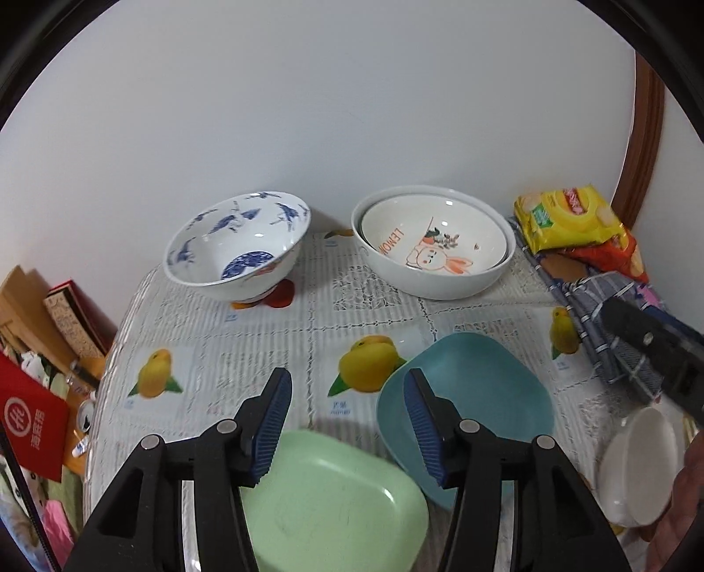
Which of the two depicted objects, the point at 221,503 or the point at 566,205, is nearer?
the point at 221,503

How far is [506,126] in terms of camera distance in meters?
0.290

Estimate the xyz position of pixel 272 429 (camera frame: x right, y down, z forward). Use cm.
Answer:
(-2.6, 4.2, 8.4)

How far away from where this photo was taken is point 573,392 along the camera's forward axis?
205 millimetres

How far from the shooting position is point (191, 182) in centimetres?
31.9

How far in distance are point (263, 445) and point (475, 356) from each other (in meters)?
0.216

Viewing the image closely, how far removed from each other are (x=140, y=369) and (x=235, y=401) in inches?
5.87

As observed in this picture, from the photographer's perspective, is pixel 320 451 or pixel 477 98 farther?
pixel 477 98

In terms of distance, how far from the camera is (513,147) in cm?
31.4

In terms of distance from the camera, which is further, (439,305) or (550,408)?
(439,305)

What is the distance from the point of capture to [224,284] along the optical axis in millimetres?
230

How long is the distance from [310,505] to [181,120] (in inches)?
17.86

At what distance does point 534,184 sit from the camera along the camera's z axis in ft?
1.172

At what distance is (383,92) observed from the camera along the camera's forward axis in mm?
263

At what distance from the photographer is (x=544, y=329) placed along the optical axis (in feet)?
0.847

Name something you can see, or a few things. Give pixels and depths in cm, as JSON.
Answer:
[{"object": "rabbit-print bowl", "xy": [434, 240], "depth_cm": 35.5}, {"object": "larger white bowl", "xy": [440, 281], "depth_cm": 24.1}, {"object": "blue plate", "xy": [479, 396], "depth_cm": 21.6}, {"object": "blue-and-white bowl", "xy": [237, 244], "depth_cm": 35.4}, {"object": "green plate", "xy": [334, 502], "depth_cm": 15.9}]

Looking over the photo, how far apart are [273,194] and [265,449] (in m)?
0.332

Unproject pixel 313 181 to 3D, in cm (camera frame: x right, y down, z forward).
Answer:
(-4.8, -17.4, 35.0)
